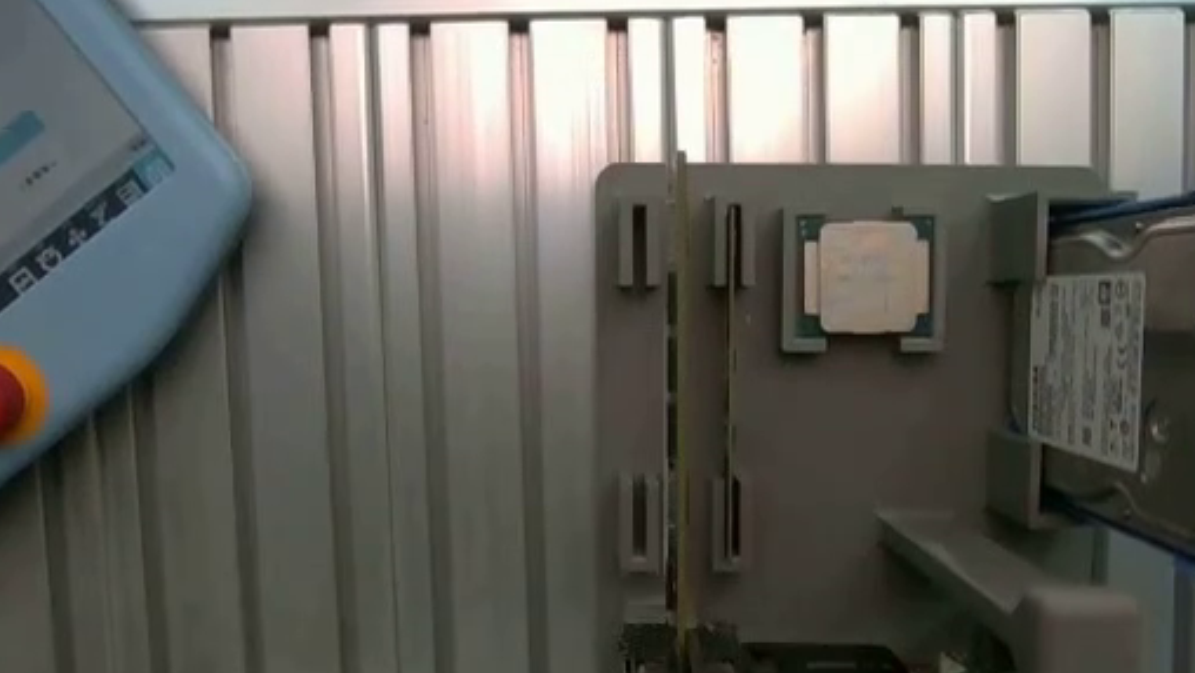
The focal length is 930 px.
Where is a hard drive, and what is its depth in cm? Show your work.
Position in the image: (1179, 401)
Edge pixels: (1172, 549), (1192, 199)
Apparent size = √((1192 − 1172)² + (549 − 199)²) = 351 px
Physical size ≈ 10.1 cm
Distance from the camera = focal length × physical size / apparent size = 930 × 10.1 / 351 = 26.8 cm
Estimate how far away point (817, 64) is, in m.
0.38
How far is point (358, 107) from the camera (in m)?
0.37
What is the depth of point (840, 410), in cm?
37.4
